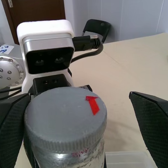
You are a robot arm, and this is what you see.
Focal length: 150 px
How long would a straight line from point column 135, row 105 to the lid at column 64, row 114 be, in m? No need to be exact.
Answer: 0.05 m
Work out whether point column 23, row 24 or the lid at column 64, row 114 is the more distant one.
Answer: point column 23, row 24
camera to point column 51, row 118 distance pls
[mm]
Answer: 77 mm
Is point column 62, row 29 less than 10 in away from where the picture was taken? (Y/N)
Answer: Y
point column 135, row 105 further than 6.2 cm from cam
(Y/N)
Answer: Y
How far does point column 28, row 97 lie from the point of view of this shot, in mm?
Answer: 90 mm
